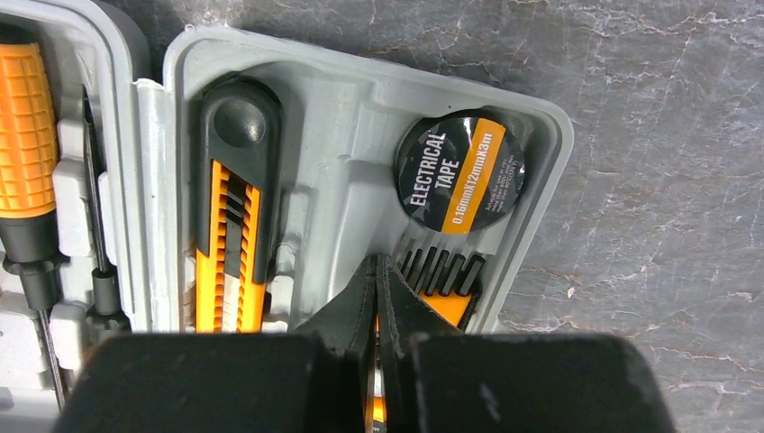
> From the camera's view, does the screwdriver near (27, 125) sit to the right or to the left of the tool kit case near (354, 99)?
left
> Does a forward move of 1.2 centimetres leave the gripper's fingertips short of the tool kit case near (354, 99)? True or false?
True
